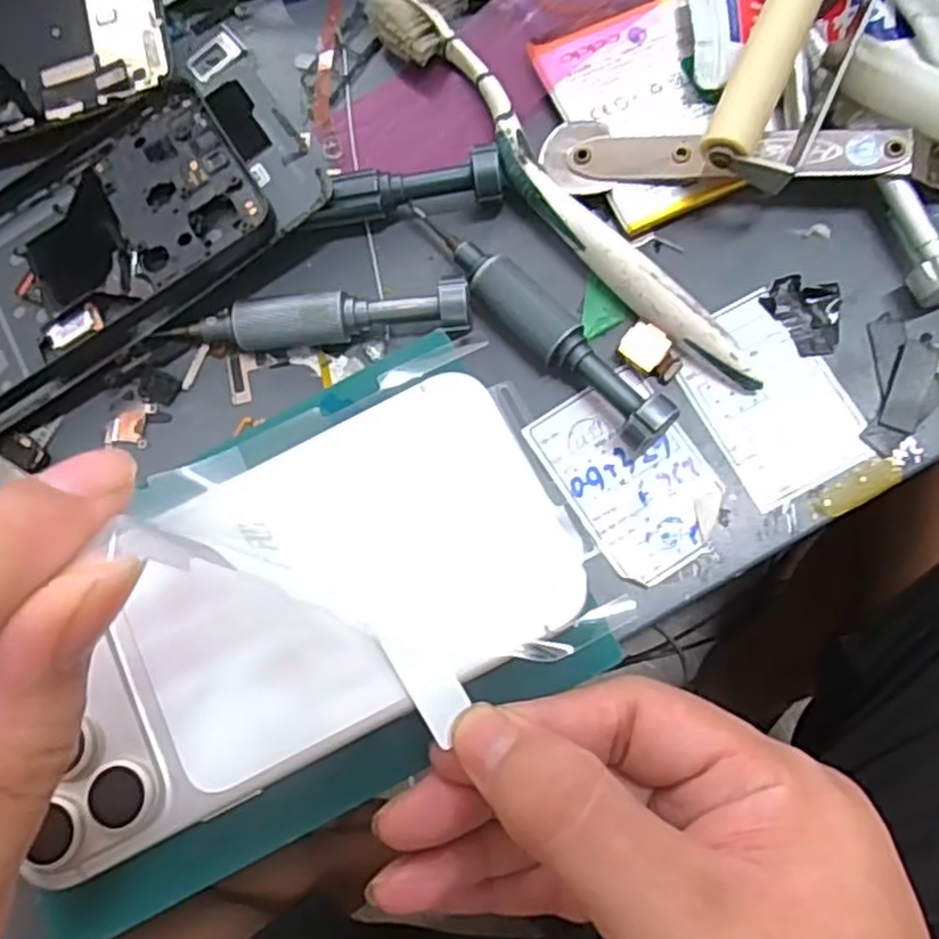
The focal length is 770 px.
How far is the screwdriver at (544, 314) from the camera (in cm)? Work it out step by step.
Opposite edges: (413, 205), (661, 435)
Real size parallel to the image plane ≈ 10.2 cm
Size in pixels = sqrt((661 - 413)^2 + (435 - 205)^2) = 338 px
Depth = focal length * real size / size in pixels = 770 * 10.2 / 338 = 23.2 cm
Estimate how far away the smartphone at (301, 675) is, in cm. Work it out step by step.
Opposite edges: (24, 867), (582, 562)
Real size parallel to the image plane ≈ 16.6 cm
Size in pixels = sqrt((582 - 24)^2 + (867 - 562)^2) = 636 px
Depth = focal length * real size / size in pixels = 770 * 16.6 / 636 = 20.1 cm
